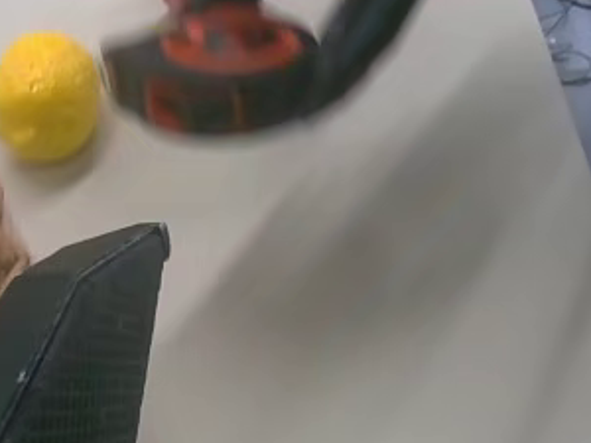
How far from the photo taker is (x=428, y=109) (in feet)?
1.329

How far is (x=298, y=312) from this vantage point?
324 millimetres

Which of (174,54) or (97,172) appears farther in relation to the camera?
(97,172)

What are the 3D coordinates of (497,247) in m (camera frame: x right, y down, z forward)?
(0.090, 0.011, 0.342)

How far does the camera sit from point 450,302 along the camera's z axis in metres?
0.323

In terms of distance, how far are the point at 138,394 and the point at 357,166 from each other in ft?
0.976

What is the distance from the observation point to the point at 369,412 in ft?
0.954

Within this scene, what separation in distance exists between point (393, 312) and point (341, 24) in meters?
0.130

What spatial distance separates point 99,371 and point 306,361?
0.236 meters

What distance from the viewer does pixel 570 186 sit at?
0.365 m

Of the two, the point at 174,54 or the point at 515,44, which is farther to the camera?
the point at 515,44

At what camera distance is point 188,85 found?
0.222 meters

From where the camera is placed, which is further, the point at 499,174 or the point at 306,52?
the point at 499,174

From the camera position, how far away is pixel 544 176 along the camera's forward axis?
0.370 meters

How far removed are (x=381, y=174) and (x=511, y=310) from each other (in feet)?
0.311

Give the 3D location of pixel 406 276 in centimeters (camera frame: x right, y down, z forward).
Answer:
(4.8, 2.3, 33.3)

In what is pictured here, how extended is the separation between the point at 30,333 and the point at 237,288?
0.266 metres

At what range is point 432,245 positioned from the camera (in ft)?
1.129

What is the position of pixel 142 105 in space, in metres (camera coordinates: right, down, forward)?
(-0.045, -0.035, 0.234)

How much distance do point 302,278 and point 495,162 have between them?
0.117 meters

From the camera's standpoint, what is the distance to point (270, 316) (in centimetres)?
32.3
